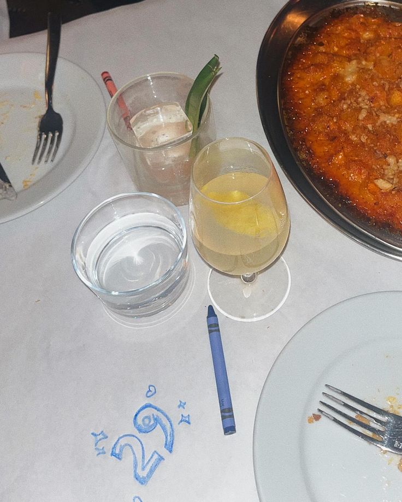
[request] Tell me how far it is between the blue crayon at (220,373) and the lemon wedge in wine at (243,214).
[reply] 10.9 centimetres
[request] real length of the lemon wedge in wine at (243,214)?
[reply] 5.2 centimetres
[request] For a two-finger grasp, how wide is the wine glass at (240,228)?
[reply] 6.3 centimetres
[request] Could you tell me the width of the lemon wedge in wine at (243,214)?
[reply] 2.4 centimetres
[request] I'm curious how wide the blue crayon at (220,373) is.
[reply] 0.7 centimetres
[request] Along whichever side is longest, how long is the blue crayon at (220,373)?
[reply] 8.5 centimetres
